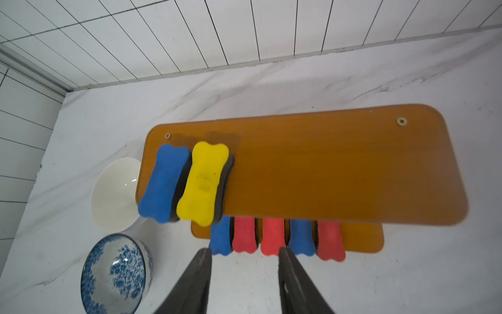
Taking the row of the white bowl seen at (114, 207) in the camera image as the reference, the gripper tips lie below it.
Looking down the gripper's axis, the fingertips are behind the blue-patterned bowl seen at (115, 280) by 4.8 inches.
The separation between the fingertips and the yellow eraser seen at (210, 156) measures 3.8 inches.
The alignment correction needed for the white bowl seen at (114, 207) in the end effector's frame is 9.8 inches to the left and 5.5 inches down.
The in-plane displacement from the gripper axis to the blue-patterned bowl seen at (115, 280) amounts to 8.9 inches to the left and 9.1 inches down.
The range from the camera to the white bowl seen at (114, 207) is 13.1 inches.
